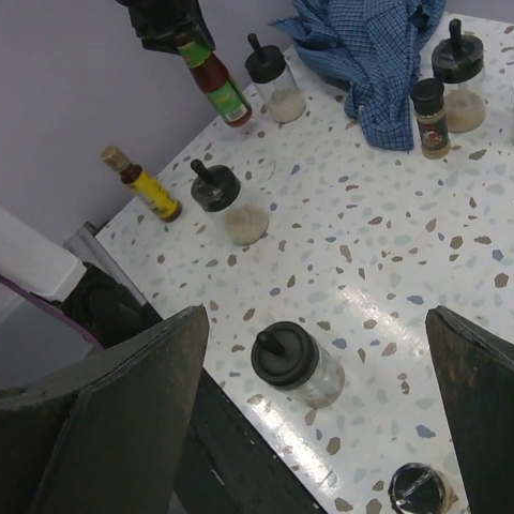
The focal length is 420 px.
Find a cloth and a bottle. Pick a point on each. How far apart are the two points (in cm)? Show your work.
Cloth: pixel (361, 43), depth ~ 66.8 cm
Bottle: pixel (140, 182), depth ~ 63.0 cm
Gap in the image plane ~ 40.7 cm
Depth gap = 66.8 - 63.0 = 3.8 cm
Straight-line distance = sqrt(gap in the image plane**2 + depth gap**2) = sqrt(40.7**2 + 3.8**2) = 40.9 cm
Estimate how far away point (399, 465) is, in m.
0.416
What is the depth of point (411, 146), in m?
0.604
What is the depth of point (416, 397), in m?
0.442
